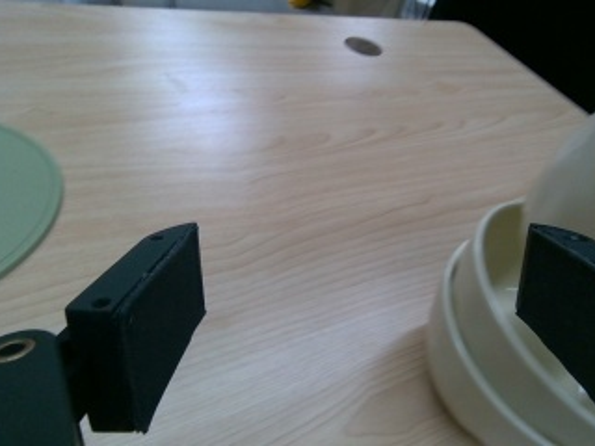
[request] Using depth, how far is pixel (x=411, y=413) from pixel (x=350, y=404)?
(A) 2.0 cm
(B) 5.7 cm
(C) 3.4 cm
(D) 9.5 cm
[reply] C
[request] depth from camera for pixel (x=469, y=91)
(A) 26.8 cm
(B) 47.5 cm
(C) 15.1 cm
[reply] B
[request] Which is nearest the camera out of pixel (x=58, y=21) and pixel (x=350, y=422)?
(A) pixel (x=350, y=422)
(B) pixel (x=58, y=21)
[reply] A
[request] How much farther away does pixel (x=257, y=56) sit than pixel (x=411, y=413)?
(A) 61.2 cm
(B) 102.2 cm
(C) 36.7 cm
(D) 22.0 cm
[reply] D
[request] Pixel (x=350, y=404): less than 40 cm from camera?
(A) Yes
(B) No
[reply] A
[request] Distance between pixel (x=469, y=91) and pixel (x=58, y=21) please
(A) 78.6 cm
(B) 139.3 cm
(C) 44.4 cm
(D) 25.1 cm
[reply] C
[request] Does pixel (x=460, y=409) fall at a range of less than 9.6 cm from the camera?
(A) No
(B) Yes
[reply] A
